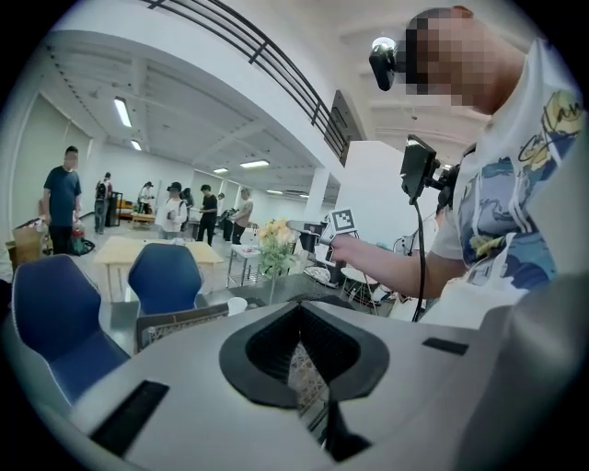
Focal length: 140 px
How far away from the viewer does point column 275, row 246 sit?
about 39.4 cm

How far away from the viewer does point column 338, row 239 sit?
about 35.3 cm

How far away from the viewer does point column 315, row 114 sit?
about 220.4 cm

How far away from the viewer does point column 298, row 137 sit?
about 193.0 cm

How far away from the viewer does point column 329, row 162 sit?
about 274.2 cm

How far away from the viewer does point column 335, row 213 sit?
about 35.8 cm

